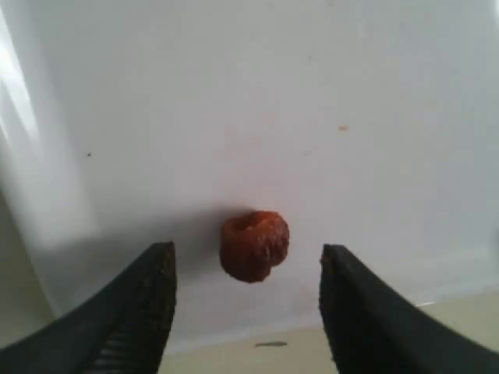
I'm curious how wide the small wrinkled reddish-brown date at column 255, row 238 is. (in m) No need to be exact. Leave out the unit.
0.02

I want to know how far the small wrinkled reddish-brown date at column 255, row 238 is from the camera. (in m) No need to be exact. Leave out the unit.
0.12

